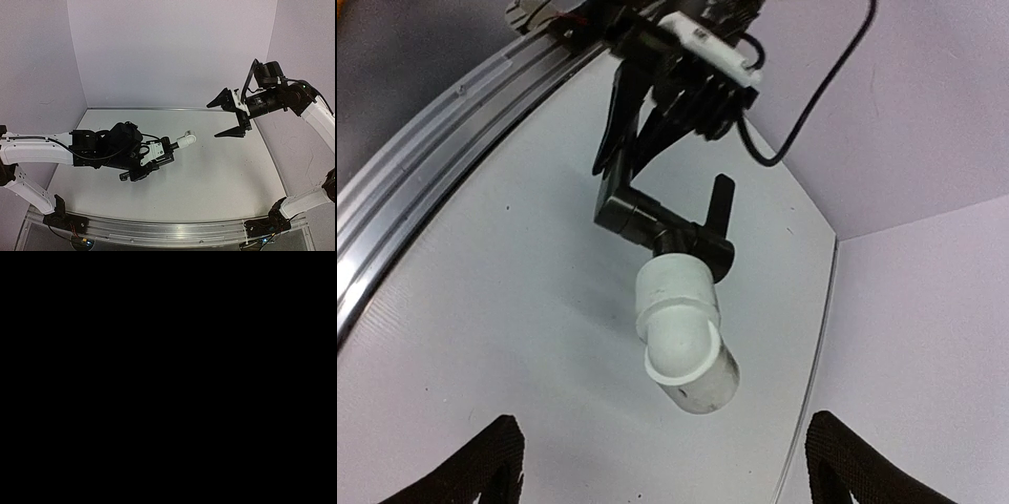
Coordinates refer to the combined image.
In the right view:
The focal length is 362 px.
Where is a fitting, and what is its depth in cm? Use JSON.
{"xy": [683, 336], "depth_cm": 13.0}
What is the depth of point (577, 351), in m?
0.405
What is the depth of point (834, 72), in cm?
59.5
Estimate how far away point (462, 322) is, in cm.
33.3
